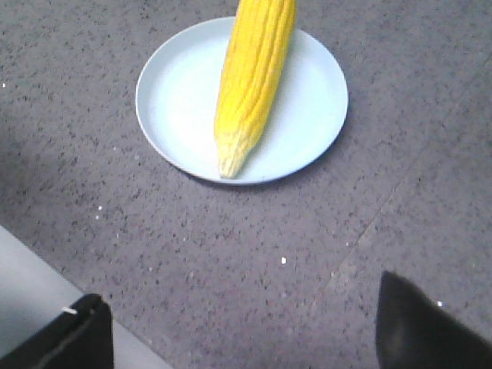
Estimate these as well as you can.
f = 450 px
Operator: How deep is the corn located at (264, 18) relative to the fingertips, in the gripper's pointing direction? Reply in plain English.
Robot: About 31.3 centimeters along the axis.
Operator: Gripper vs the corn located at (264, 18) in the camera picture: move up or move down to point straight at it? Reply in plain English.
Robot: Move the hand up.
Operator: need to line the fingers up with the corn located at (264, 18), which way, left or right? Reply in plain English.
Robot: Right, that's it.
